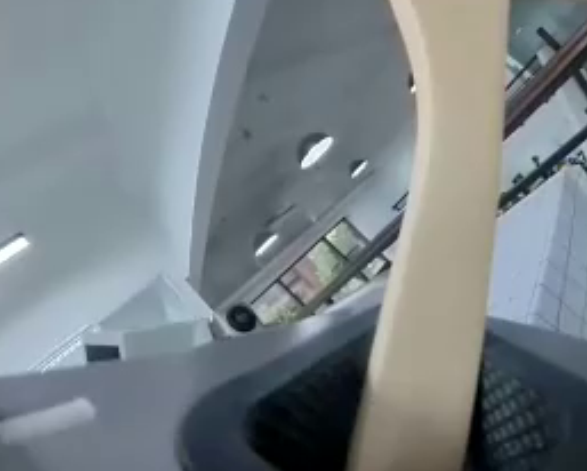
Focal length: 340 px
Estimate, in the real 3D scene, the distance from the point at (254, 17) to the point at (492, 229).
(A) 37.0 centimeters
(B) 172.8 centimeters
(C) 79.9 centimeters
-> B
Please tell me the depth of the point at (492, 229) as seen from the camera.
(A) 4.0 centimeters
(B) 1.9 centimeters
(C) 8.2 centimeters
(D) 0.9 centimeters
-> C
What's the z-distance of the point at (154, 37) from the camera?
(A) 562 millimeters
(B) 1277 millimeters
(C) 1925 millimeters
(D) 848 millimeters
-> C
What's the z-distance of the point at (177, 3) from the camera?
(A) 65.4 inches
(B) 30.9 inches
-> A
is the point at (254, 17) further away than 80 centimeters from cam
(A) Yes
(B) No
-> A
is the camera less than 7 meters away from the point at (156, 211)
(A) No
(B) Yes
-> B
